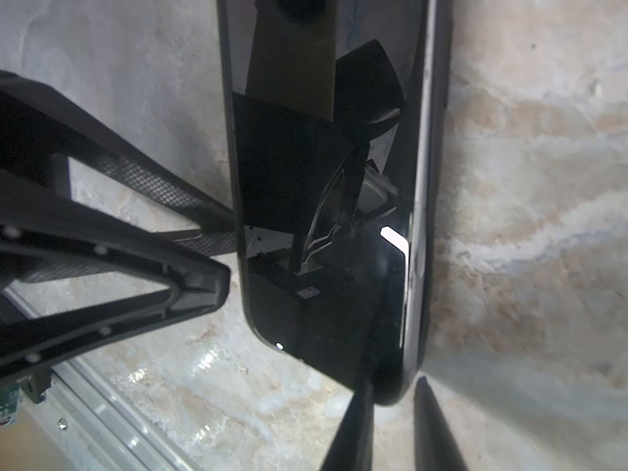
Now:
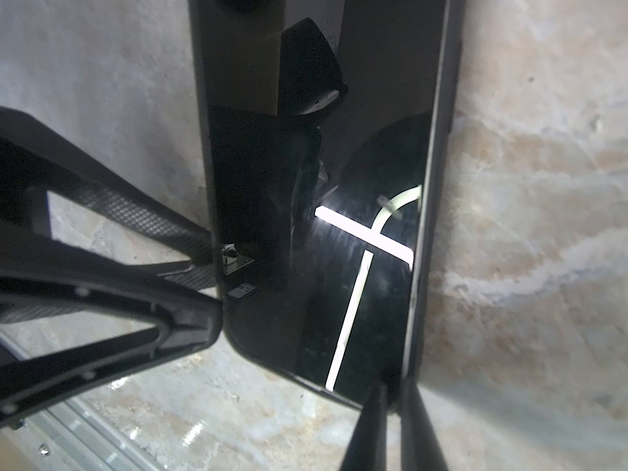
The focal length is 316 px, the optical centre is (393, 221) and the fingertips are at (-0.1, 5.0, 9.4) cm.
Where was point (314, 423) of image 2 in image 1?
[318, 395]
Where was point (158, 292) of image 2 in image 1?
[170, 254]
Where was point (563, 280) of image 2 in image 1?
[563, 245]
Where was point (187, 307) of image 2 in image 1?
[197, 270]
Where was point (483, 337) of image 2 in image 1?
[484, 304]
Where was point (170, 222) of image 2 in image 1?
[182, 190]
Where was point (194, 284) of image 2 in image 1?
[203, 251]
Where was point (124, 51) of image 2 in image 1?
[157, 33]
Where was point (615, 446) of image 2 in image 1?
[615, 416]
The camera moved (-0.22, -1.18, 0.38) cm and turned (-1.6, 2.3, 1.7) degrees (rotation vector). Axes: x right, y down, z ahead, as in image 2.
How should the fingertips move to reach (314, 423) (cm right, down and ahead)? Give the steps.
Match in image 1: (318, 395)
Lens distortion: small
With the camera's turn undone = (318, 395) rotated by (1.6, -2.3, -1.7) degrees = (311, 388)
Parallax in y = 388 - 423 = -35 px
Pixels from centre = 388 - 221 = 167 px
Depth = (focal length * move down - pixels from centre * move ahead) / parallax = (316 * (-1.18) - 167 * 0.38) / (-35) = (-372.88 - 63.46) / (-35) = -436.34 / (-35) = 12.5 cm
Right of the camera: about -3.1 cm
Down from the camera: about 7.5 cm
Offset = (right, down, depth) - fingertips = (-3.1, 7.5, 12.5) - (-0.1, 5.0, 9.4) = (-3.0, 2.5, 3.1) cm
Between the fingers? no
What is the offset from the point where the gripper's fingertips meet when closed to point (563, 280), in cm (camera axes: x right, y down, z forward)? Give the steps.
Match in image 1: (563, 245)
Lens distortion: small
With the camera's turn undone = (563, 245) rotated by (1.6, -2.3, -1.7) degrees = (547, 231)
Parallax in y = 231 - 280 = -49 px
Pixels from centre = 231 - 221 = 10 px
Depth = (focal length * move down - pixels from centre * move ahead) / parallax = (316 * (-1.18) - 10 * 0.38) / (-49) = (-372.88 - 3.8) / (-49) = -376.68 / (-49) = 7.7 cm
Right of the camera = (x - centre x) * depth / focal length = (563 - 393) * 7.7 / 316 = 4.1 cm
Down from the camera = (y - centre y) * depth / focal length = (280 - 221) * 7.7 / 316 = 1.4 cm
Offset = (right, down, depth) - fingertips = (4.1, 1.4, 7.7) - (-0.1, 5.0, 9.4) = (4.2, -3.6, -1.7) cm
Between the fingers? no
